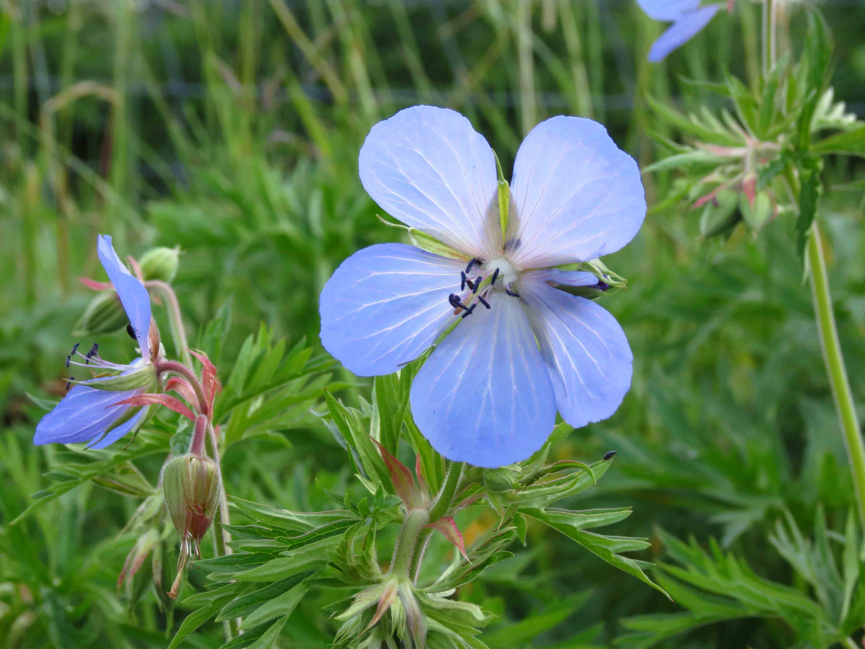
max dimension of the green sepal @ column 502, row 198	1.1 centimetres
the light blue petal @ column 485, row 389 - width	1.7 centimetres
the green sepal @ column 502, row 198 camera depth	15.1 centimetres
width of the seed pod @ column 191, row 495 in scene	0.7 centimetres
